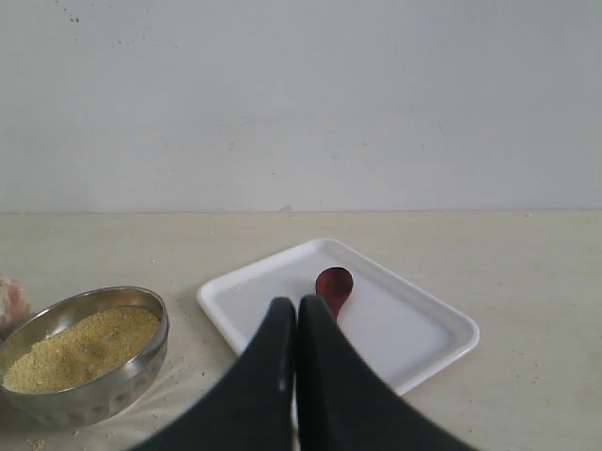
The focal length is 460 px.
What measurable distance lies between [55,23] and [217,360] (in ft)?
1.80

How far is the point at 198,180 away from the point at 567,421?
1.909 feet

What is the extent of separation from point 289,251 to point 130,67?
1.191ft

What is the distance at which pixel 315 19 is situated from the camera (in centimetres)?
59.5

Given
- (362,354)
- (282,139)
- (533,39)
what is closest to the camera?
(362,354)

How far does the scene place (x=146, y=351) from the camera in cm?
36.8

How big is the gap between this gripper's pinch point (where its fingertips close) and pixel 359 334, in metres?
0.35

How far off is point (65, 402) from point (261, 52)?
0.47m

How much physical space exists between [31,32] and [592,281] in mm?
803

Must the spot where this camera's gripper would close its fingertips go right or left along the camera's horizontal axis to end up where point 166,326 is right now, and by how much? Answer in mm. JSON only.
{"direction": "left", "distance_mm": 114}

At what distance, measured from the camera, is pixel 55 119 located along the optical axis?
0.75 meters

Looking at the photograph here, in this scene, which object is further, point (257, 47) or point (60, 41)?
point (60, 41)

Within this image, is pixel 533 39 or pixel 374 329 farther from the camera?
pixel 533 39

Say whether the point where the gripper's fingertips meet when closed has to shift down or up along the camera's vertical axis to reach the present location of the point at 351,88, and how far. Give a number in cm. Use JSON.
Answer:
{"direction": "up", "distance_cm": 19.1}

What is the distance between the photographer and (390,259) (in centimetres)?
56.8

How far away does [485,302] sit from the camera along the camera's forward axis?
474 mm

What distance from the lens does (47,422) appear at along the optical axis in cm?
35.7

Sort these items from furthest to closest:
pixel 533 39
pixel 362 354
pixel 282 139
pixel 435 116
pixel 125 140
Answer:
pixel 125 140 → pixel 282 139 → pixel 435 116 → pixel 533 39 → pixel 362 354

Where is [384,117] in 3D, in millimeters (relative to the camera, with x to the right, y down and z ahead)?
(117, -121, 634)

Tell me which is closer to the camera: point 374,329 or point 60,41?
point 374,329

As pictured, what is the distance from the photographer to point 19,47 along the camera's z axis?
70.6cm

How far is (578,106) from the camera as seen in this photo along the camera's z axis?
572mm

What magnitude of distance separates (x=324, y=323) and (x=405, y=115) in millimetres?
564

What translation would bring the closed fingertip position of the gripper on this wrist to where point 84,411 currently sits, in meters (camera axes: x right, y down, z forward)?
(-0.160, 0.122, 0.231)

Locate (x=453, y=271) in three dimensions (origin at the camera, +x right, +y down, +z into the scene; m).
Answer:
(0.177, 0.074, 0.532)

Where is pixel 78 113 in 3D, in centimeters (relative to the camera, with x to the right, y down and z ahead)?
(-34.8, -14.7, 73.9)

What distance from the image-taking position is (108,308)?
45.7cm
